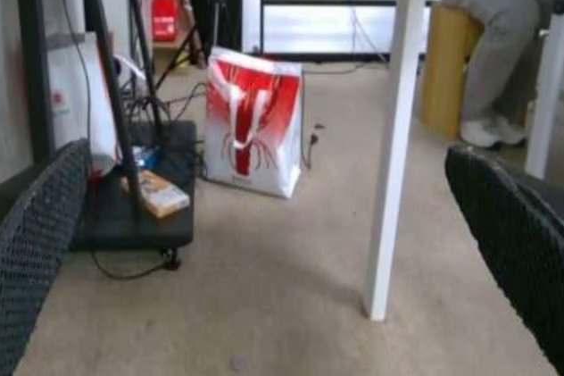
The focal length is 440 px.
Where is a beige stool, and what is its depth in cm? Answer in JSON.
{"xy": [455, 31], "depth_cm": 174.3}
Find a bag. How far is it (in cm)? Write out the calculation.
Location: (252, 129)
Endpoints: (206, 120), (300, 125)
Size in pixels = sqrt((300 - 206)^2 + (125 - 120)^2) = 94 px
True size ≈ 29.3 cm
Distance = focal length * true size / size in pixels = 440 * 29.3 / 94 = 137.1 cm
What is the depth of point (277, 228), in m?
1.183
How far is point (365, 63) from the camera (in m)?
2.962
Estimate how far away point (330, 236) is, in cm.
115.3
